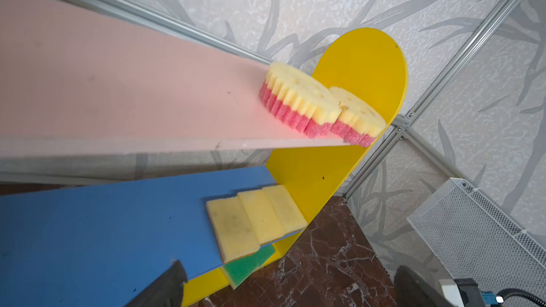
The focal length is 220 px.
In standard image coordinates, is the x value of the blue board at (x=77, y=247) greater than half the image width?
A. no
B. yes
A

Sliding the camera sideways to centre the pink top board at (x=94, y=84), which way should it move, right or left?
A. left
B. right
A

